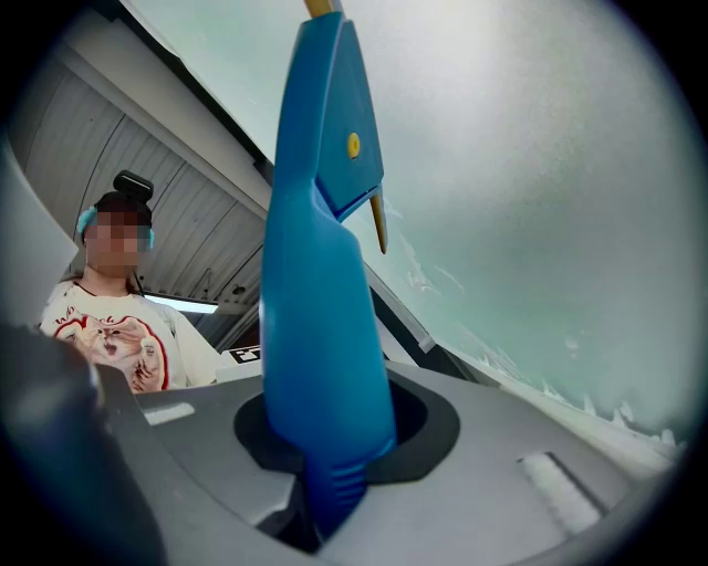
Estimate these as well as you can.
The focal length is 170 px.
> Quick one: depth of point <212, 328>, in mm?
2833 mm
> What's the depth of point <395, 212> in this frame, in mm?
174 mm
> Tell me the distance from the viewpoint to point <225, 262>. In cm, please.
205.0 cm
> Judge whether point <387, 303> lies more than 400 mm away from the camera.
Yes
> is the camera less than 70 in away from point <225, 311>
No
